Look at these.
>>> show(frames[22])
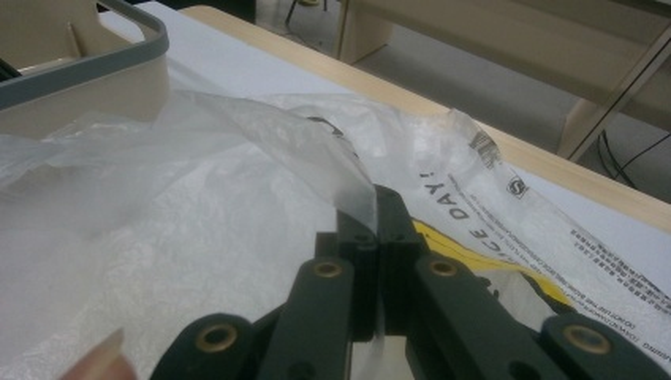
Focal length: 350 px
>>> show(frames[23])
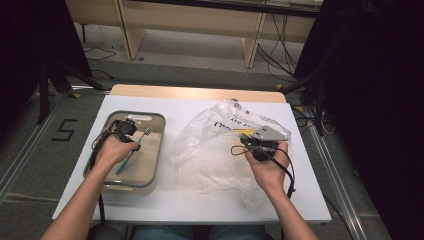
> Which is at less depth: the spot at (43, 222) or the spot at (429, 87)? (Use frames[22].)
The spot at (43, 222) is closer to the camera.
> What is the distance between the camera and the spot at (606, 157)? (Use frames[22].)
Around 1.65 metres.
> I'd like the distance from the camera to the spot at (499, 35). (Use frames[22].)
Depth: 1.39 metres.
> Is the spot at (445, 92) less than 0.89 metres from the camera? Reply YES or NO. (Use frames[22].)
NO
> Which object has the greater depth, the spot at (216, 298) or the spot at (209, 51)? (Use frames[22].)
The spot at (209, 51), by depth.
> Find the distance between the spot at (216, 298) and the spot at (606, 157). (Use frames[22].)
They're about 2.01 metres apart.
